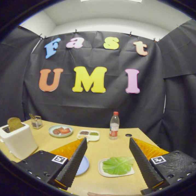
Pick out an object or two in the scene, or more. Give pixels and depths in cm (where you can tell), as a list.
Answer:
- green plate [60,130]: 61.0 cm
- white tray [101,170]
- plastic bottle [114,125]: 55.0 cm
- wooden table [109,147]: 46.2 cm
- small divided dish [88,135]: 58.9 cm

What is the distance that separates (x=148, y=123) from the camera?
865mm

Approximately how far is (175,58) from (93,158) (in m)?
1.24

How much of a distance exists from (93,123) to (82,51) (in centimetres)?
94.3

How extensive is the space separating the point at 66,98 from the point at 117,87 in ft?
1.85

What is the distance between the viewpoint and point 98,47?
0.89 metres

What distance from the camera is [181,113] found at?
534mm

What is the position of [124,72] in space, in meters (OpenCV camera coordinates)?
(0.284, -0.326, 0.890)

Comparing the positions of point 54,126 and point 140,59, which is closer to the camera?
point 54,126

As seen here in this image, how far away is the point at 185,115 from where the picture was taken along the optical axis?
0.47 metres

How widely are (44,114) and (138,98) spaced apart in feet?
3.65

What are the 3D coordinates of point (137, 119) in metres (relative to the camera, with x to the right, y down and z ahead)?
(0.451, 0.293, 0.911)

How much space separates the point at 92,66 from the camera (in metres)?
0.91

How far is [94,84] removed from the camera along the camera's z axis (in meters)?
0.91

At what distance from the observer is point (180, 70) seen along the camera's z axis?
0.54 m

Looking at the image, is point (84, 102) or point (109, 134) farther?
point (84, 102)

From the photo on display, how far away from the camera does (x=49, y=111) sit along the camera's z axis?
890mm

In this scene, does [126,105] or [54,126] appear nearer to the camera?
[54,126]
